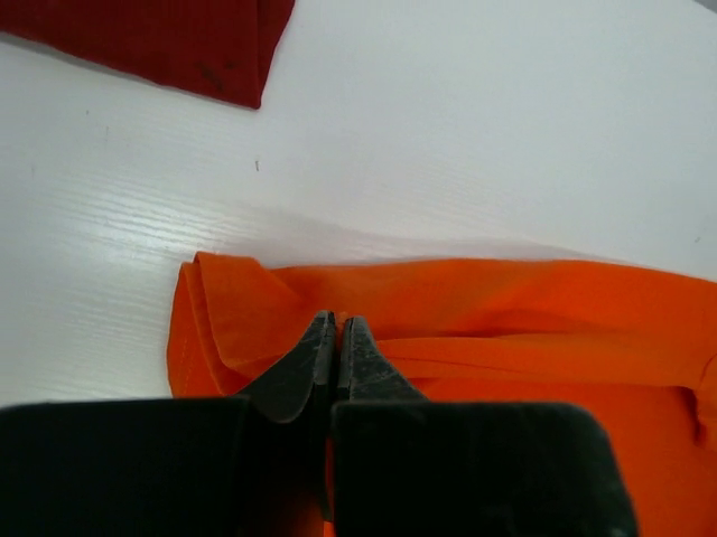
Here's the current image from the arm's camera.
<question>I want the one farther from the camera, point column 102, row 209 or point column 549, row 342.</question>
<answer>point column 549, row 342</answer>
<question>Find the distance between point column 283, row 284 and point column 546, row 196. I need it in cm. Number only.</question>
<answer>20.3</answer>
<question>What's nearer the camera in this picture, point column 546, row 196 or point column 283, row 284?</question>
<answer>point column 283, row 284</answer>
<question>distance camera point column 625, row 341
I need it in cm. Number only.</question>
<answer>33.4</answer>
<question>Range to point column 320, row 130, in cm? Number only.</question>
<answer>27.3</answer>
